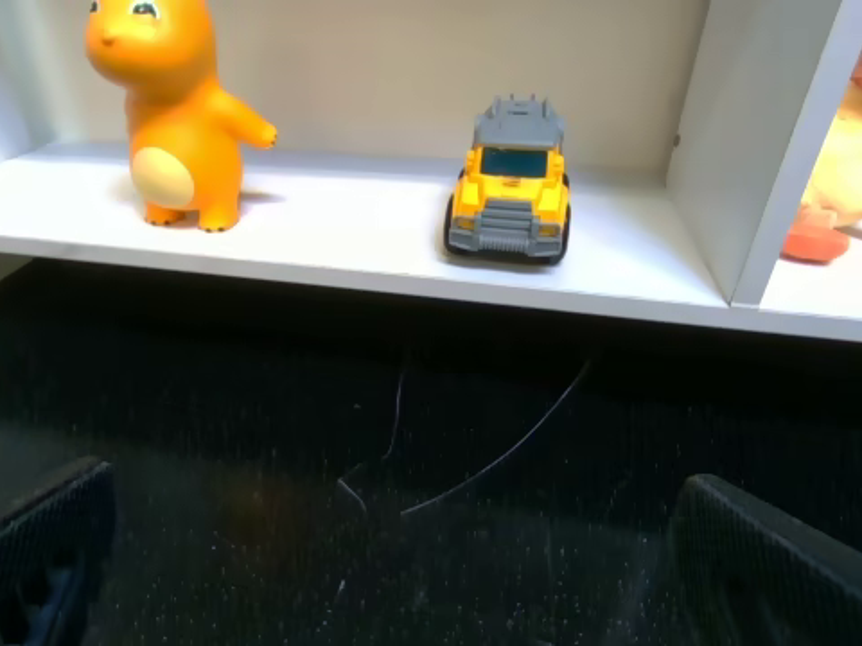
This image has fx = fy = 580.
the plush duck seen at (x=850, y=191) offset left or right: right by 9.3 in
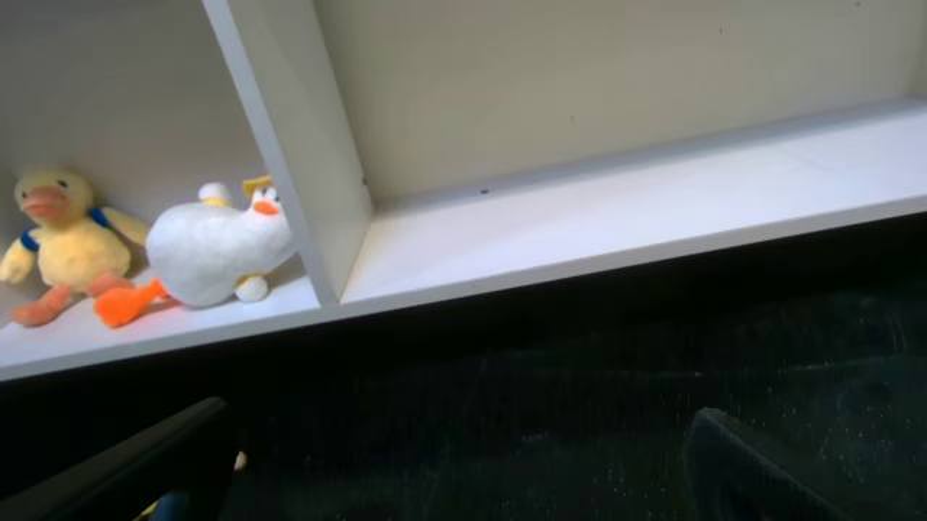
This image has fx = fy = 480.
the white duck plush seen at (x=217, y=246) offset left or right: left by 6.9 in
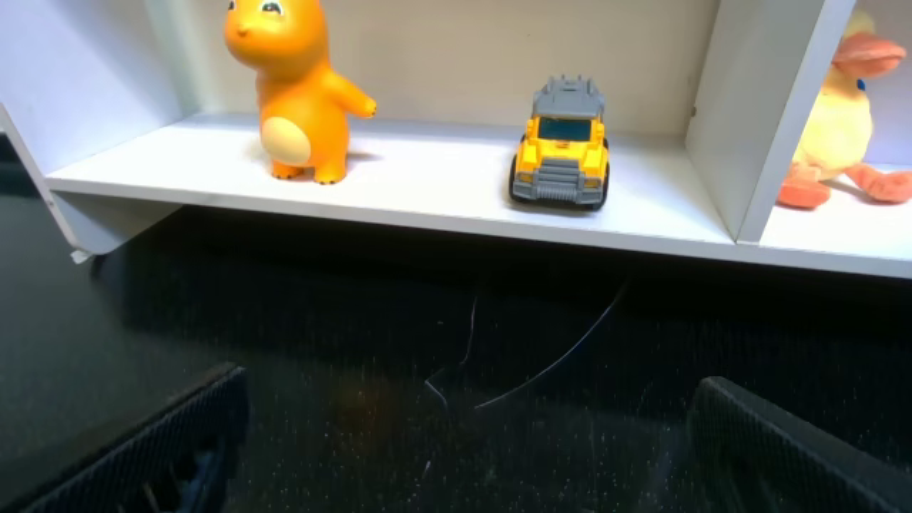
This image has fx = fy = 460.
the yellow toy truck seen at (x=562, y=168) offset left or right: right by 2.2 in
